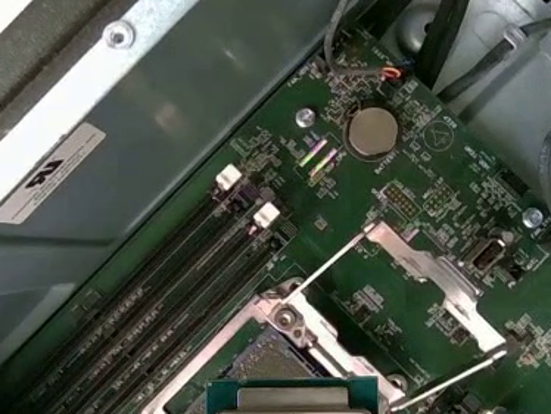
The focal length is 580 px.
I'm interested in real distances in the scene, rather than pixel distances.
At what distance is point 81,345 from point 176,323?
4.0 centimetres

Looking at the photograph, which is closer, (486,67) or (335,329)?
(335,329)

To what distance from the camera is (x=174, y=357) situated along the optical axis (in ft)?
0.768

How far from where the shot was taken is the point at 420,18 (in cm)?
26.0

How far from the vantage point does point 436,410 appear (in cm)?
23.2

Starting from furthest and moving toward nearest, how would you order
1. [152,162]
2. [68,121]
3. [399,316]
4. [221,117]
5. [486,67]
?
1. [486,67]
2. [399,316]
3. [221,117]
4. [152,162]
5. [68,121]

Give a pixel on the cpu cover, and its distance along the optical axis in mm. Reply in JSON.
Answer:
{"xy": [436, 274], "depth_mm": 237}

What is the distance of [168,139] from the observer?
183mm

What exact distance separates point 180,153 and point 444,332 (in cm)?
12.7

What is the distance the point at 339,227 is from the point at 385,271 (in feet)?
0.085

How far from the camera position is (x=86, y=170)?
0.478ft

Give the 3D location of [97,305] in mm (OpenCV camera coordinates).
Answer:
(-73, 41, 236)

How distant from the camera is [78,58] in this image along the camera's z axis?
0.302 ft

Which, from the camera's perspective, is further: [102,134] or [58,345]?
[58,345]

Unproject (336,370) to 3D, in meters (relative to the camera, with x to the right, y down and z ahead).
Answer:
(0.024, 0.064, 0.227)

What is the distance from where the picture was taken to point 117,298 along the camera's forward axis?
0.771 ft

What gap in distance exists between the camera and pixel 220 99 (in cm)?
19.7
